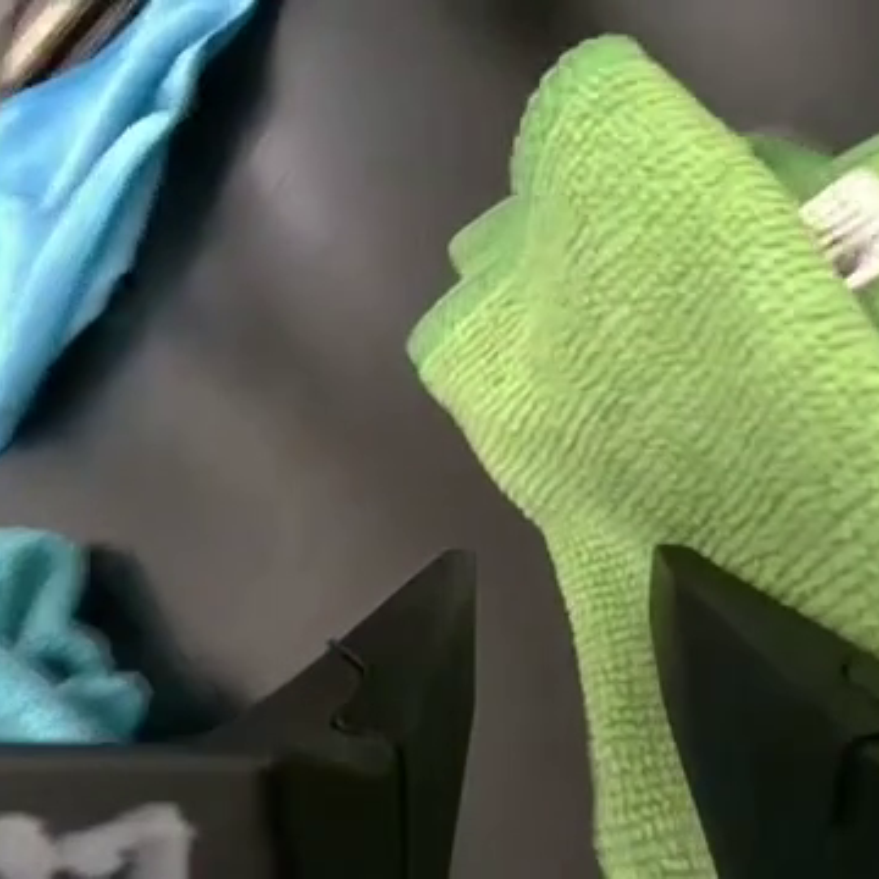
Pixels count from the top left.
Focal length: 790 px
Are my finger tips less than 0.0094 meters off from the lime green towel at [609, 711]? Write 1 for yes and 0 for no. 0
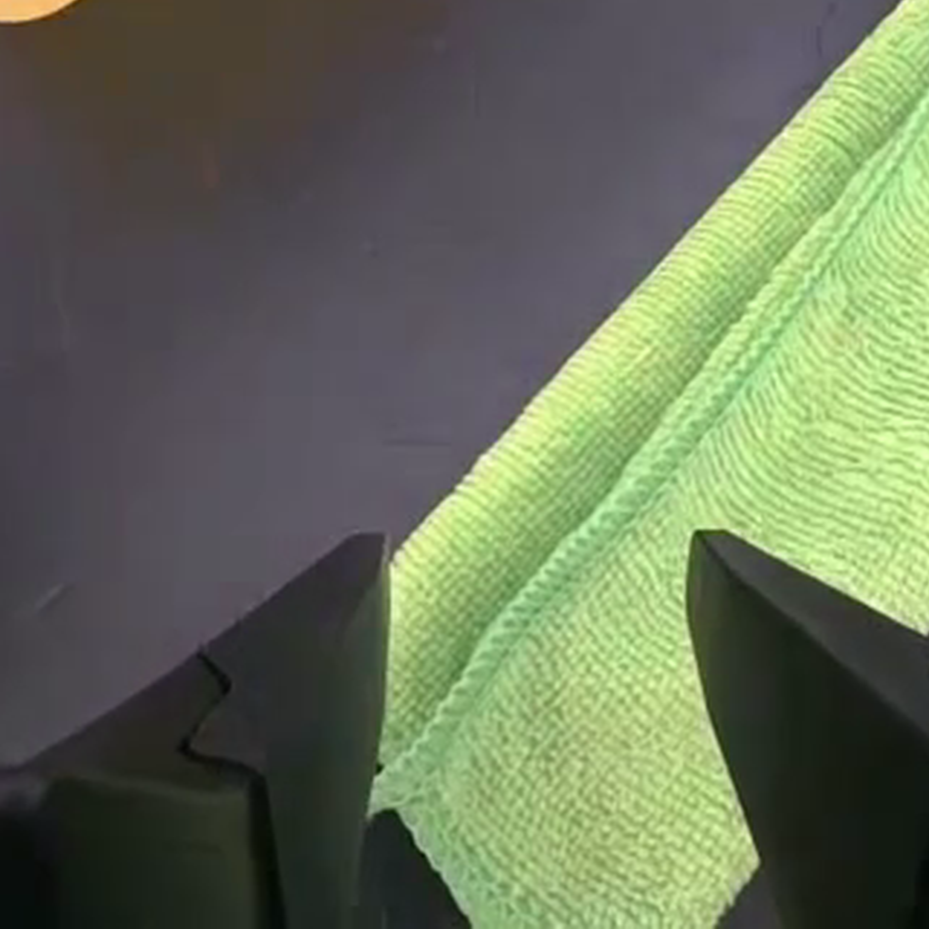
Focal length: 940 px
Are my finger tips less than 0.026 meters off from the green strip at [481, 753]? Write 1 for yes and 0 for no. 0
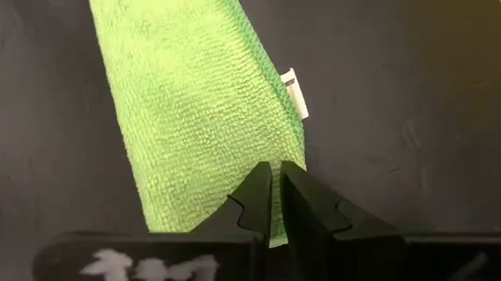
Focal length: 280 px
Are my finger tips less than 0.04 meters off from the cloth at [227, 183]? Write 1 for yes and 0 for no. 1
